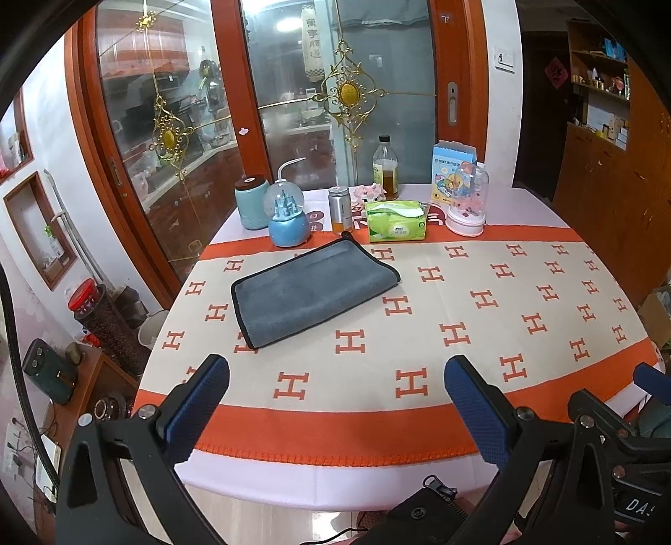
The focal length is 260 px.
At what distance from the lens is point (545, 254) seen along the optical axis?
1.648ft

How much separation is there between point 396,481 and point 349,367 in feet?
0.60

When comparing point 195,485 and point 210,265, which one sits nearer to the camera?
point 195,485

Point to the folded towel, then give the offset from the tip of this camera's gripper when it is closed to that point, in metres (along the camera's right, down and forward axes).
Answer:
[313,291], offset (-0.038, -0.021, 0.348)

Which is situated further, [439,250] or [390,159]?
[390,159]

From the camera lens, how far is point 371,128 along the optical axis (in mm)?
757

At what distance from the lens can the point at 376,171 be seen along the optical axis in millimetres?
703

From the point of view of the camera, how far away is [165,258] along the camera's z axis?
114.3 cm

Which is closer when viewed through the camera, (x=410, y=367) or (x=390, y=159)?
(x=410, y=367)

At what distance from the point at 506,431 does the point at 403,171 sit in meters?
0.95

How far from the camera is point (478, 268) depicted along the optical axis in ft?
1.63

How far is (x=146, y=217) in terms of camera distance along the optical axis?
0.99 metres

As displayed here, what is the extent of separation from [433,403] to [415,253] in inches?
13.21

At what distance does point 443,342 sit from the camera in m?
0.38

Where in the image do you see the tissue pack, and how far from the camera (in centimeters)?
(396, 221), 55.3 centimeters

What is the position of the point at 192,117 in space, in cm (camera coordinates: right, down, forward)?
(-52.9, -62.4, 71.0)

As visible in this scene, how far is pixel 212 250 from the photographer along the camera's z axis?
65.9 cm

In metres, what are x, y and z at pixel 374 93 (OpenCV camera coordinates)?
(0.131, -0.620, 0.664)

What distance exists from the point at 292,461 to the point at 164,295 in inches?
53.65
